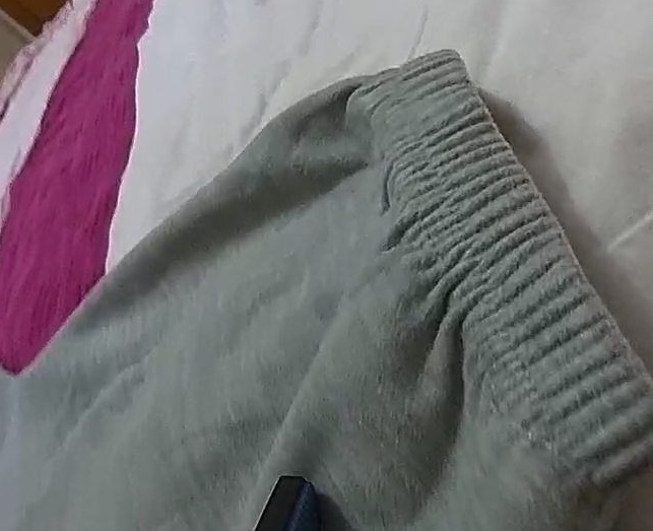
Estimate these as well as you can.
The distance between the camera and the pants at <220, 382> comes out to 16 cm.
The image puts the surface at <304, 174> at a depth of 17 cm.
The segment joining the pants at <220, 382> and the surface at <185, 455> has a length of 2 cm.
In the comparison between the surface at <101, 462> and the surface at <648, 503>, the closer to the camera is the surface at <648, 503>.
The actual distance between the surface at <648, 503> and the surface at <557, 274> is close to 4 cm.
